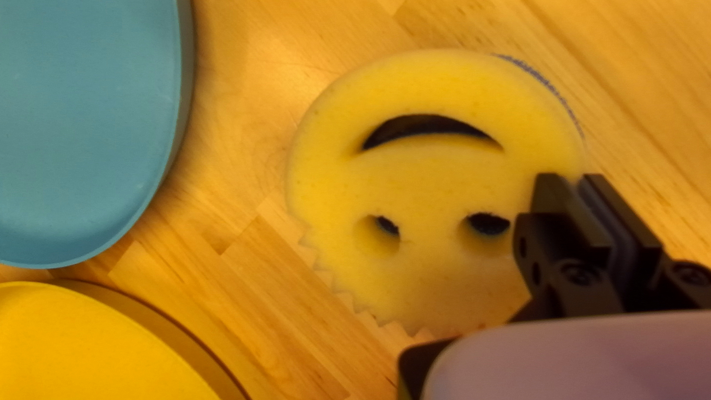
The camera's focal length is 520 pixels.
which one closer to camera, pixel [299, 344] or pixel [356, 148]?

Pixel [356, 148].

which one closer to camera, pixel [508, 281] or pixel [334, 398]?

Pixel [508, 281].

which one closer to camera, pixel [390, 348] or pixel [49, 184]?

Pixel [390, 348].

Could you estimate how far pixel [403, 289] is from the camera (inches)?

~7.1 inches.

